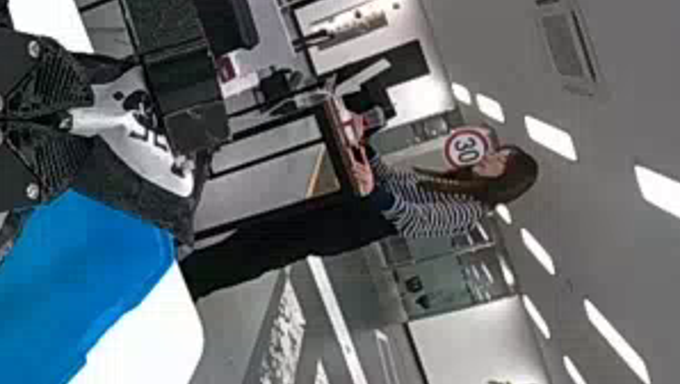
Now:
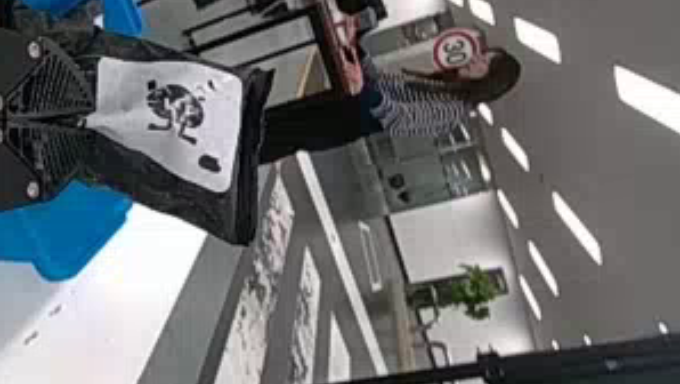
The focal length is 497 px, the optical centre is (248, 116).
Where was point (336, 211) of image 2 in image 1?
[351, 319]
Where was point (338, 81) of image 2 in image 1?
[347, 181]
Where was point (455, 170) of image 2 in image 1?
[475, 272]
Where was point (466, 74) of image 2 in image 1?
[481, 172]
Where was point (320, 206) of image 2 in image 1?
[333, 315]
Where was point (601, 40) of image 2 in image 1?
[619, 139]
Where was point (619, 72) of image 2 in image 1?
[641, 171]
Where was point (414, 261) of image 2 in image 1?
[437, 374]
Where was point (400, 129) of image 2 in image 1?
[415, 231]
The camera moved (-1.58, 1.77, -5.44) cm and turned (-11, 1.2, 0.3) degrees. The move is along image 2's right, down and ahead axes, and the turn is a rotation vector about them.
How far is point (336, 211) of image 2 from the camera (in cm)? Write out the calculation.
Same point in image 1: (351, 319)
Lens distortion: small
Corrected for the turn = (351, 319) rotated by (11, -1.2, -0.3) degrees = (335, 214)
Disparity in y = 214 - 211 = 3 px, too small to triangulate
Estimated depth ≈ 546.5 cm
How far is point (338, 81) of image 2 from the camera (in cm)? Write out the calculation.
Same point in image 1: (347, 181)
Lens distortion: small
Corrected for the turn = (347, 181) rotated by (11, -1.2, -0.3) degrees = (336, 85)
Disparity in y = 85 - 81 = 4 px, too small to triangulate
Estimated depth ≈ 184.5 cm
